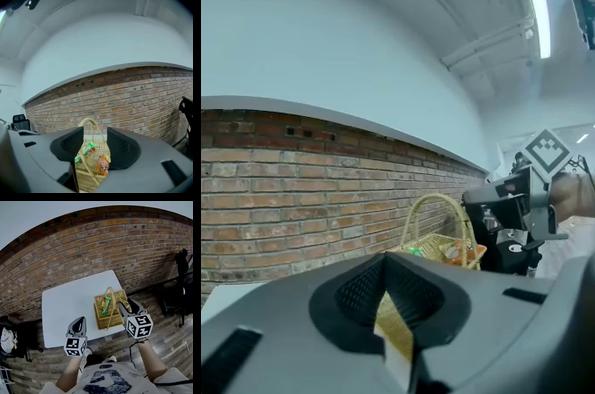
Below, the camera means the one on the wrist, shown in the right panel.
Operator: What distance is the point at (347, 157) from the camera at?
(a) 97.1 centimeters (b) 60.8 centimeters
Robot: b
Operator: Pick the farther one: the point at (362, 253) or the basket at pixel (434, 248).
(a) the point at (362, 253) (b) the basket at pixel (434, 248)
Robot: a
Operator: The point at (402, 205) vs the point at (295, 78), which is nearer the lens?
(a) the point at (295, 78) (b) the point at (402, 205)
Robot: a
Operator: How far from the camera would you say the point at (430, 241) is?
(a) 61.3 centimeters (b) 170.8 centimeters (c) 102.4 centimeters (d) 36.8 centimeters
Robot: d
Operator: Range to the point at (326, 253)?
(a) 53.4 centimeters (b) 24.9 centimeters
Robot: a
